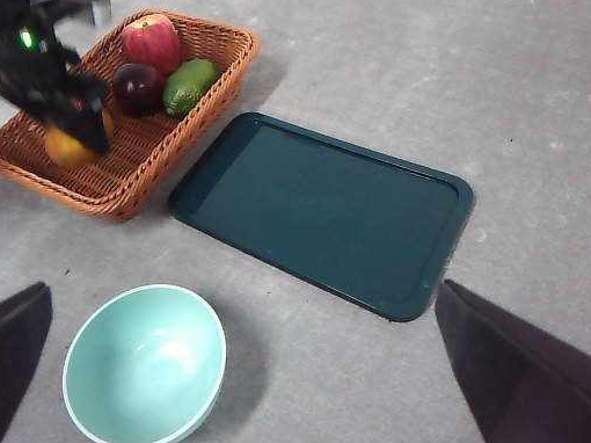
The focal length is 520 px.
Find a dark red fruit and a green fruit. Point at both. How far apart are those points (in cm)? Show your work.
Dark red fruit: at (138, 85), depth ≈ 57.9 cm
Green fruit: at (190, 85), depth ≈ 57.2 cm
Gap in the image plane ≈ 5.8 cm
Depth gap = 57.9 - 57.2 = 0.7 cm
Distance = √(gap in the image plane² + depth gap²) = √(5.8² + 0.7²) = 5.8 cm
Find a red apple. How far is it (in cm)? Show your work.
Position in the image: (154, 40)
Opposite edges: (128, 60), (178, 35)
Size in the image = √((178 - 128)² + (60 - 35)²) = 56 px
Actual size ≈ 6.8 cm
Distance from the camera = focal length · actual size / size in the image = 520 · 6.8 / 56 = 63.1 cm
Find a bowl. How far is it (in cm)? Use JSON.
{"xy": [144, 365], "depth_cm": 42.6}
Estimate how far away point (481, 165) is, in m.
0.518
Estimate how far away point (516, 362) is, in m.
0.091
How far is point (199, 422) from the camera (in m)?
0.356
